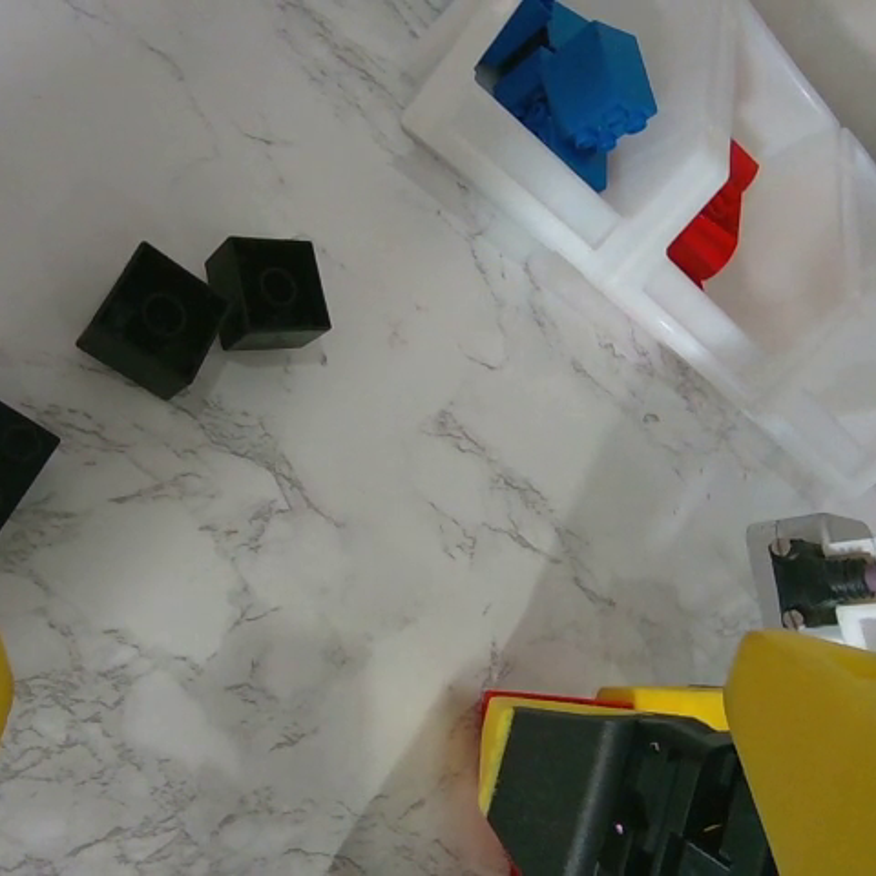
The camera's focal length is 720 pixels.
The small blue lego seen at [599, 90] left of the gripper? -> no
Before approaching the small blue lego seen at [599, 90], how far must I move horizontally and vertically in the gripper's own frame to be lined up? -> right 9.9 cm / up 5.2 cm
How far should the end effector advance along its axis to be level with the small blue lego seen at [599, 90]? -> 27.1 cm
